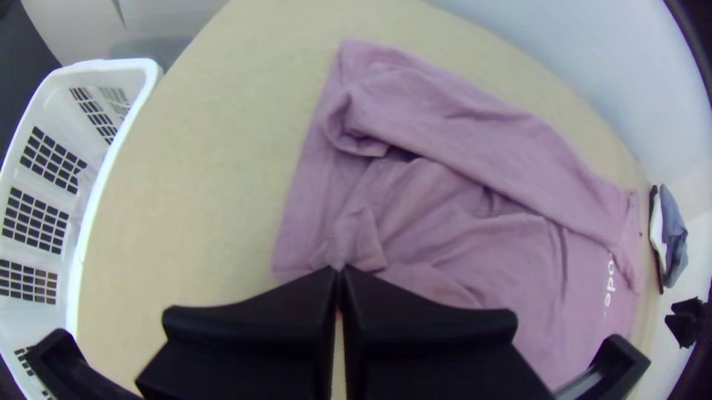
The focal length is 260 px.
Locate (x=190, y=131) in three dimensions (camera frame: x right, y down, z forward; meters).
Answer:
(-0.119, -0.060, 0.177)

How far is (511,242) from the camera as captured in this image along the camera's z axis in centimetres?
17.1

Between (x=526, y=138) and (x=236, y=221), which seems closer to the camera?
(x=236, y=221)

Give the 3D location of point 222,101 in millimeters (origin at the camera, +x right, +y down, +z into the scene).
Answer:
(-97, -87, 187)

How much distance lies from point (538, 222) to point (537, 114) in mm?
161

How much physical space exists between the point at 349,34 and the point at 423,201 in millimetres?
191

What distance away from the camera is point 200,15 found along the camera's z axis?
33.5cm

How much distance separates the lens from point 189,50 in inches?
7.98

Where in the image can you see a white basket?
[65, 196]

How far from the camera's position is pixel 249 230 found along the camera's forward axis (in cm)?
16.2

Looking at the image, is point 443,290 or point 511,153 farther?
point 511,153

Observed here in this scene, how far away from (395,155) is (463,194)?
6.0 cm

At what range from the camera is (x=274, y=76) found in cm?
19.9

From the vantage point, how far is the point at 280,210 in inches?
6.62

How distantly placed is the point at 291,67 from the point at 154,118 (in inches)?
5.25

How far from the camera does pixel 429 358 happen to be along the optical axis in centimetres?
3.9

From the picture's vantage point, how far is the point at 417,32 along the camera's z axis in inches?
9.49

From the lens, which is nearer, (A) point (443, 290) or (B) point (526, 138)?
(A) point (443, 290)
